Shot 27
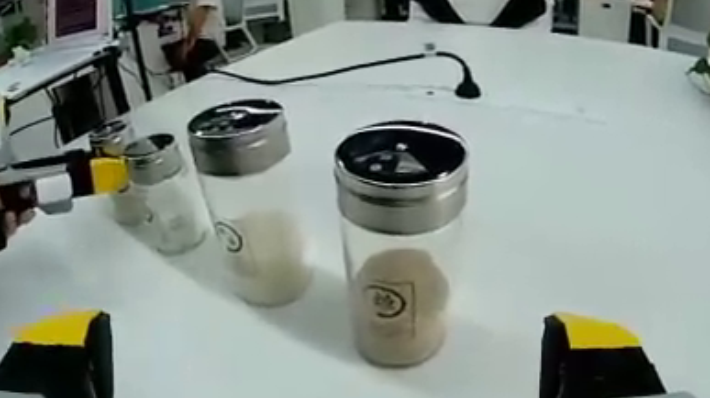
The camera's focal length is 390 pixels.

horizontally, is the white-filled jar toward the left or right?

Left

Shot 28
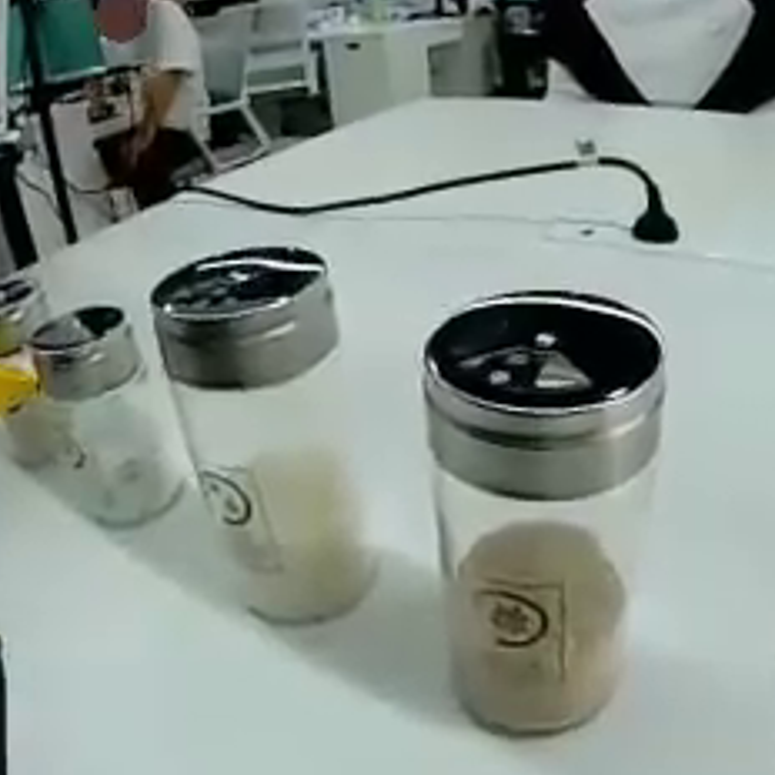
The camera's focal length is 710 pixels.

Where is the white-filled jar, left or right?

Left

